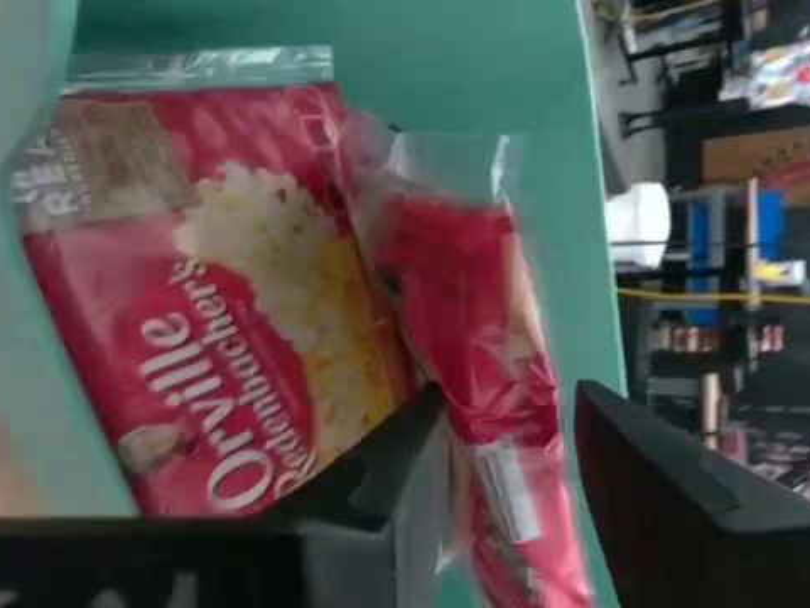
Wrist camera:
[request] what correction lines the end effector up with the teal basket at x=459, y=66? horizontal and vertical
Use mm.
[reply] left: 13 and up: 68
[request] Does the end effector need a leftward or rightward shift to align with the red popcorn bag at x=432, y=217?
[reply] left
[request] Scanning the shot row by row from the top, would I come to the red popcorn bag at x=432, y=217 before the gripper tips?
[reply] yes
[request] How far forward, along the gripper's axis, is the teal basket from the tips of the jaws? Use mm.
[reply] 121
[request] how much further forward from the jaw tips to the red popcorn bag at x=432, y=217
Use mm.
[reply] 7
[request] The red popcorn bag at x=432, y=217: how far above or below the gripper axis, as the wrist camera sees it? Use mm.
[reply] up: 35
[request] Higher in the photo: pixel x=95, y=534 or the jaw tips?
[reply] the jaw tips
